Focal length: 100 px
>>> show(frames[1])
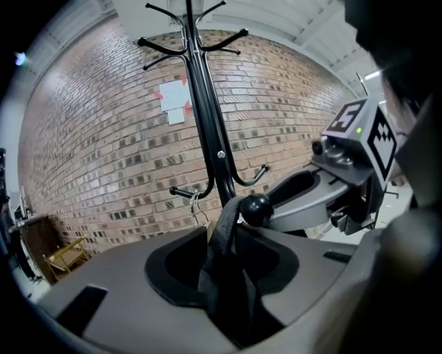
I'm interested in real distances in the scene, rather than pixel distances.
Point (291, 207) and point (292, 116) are 87.7 cm apart.
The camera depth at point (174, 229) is 53.7 cm.
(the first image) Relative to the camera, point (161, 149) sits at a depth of 50.0 cm.
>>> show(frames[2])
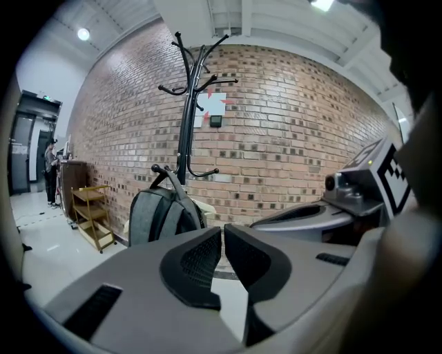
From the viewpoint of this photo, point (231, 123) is 68.9 cm away.
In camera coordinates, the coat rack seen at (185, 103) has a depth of 33.3 cm.
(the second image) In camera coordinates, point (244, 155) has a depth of 69.5 cm.
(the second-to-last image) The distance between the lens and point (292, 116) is 64.1 cm.
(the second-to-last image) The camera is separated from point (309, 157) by 69.5 cm.
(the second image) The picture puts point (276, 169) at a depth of 67.7 cm.
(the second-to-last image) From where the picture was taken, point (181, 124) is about 50.8 cm away.
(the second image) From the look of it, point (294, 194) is 67.1 cm from the camera.
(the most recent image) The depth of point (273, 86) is 63.2 cm.
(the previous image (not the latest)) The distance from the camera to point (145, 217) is 50.2 cm.
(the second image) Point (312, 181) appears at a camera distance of 64.9 cm.
